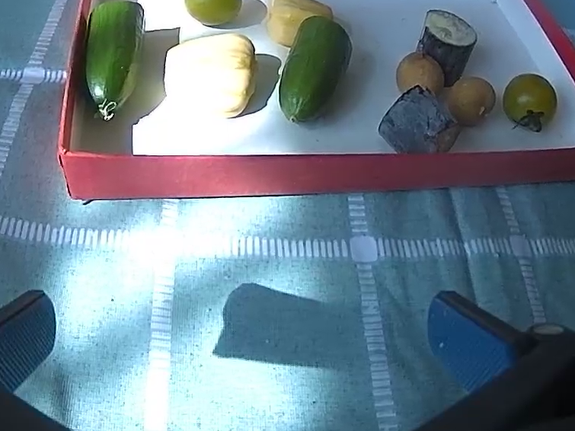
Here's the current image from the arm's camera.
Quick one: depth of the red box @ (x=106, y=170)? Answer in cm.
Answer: 24.3 centimeters
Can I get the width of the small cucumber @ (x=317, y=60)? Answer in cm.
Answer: 3.0 centimeters
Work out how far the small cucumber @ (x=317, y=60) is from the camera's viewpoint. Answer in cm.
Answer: 29.4 centimeters
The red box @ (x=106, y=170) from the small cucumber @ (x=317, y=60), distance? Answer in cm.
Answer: 12.5 centimeters
